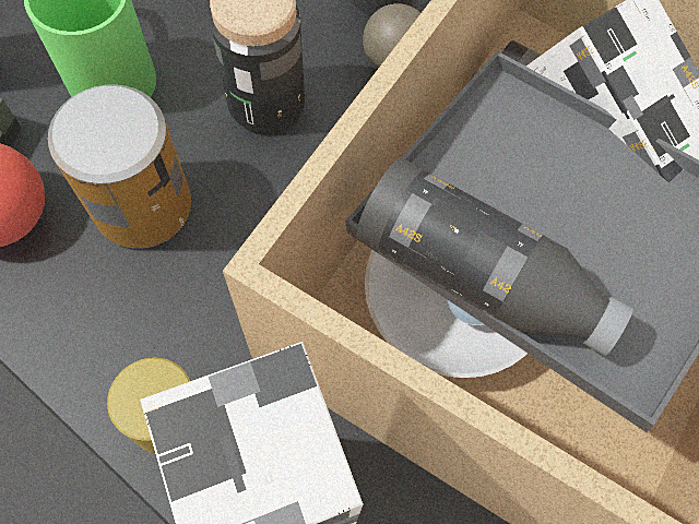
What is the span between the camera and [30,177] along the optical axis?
565 millimetres

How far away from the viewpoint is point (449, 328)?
1.882 ft

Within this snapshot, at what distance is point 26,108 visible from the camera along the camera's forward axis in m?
0.645

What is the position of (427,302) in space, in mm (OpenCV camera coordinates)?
(58, 30, 581)

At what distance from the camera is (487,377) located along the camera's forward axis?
1.850 feet

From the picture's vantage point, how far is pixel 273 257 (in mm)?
431

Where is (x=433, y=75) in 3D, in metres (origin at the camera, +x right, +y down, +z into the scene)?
(0.057, -0.127, 0.535)

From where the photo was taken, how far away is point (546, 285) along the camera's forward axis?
41.1 cm

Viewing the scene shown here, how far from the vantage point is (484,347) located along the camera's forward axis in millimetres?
564

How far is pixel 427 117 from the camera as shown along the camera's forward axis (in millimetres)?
590

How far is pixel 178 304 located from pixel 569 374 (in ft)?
0.953

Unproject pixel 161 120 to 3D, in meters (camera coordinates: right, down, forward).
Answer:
(-0.122, -0.092, 0.518)

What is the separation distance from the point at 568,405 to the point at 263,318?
243 millimetres

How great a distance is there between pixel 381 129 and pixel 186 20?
0.919 feet

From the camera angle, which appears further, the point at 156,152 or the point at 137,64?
the point at 137,64

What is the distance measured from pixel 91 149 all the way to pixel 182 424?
0.245 metres

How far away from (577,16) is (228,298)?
1.227ft

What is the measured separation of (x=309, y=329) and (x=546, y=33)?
41.0 centimetres

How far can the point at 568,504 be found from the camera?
40.3 cm
